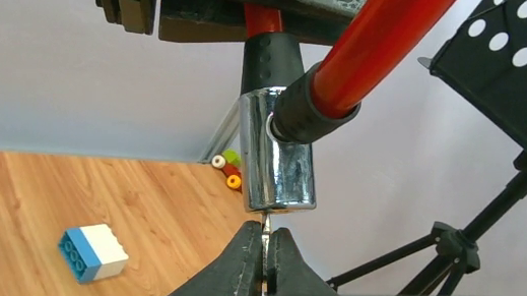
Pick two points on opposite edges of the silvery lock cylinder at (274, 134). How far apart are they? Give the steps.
Actual span ≈ 6.0 cm
Opposite edges: (267, 33), (280, 212)
Apparent span = sqrt((280 - 267)^2 + (212 - 33)^2) = 179 px
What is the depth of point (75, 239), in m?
0.537
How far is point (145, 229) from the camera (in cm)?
67.0
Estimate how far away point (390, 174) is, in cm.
75.5
